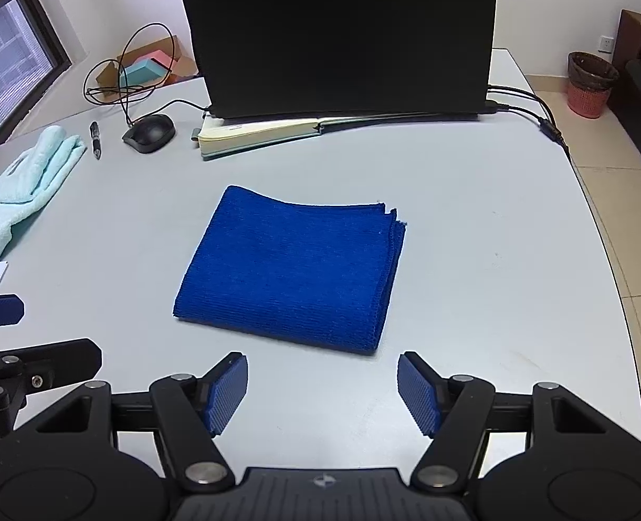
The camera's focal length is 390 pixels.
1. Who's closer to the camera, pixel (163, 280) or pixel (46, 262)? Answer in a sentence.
It looks like pixel (163, 280) is nearer.
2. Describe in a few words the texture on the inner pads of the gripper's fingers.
Fine raised ridges or bumps
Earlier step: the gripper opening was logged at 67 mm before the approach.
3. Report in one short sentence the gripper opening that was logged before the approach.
The gripper opening was logged at 67 mm.
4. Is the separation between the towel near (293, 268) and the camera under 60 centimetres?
Yes
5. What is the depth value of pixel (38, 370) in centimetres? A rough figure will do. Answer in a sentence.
I'd estimate 13 centimetres.
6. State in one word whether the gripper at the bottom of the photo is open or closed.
Open
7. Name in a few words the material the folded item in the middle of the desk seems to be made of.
Soft woven fabric
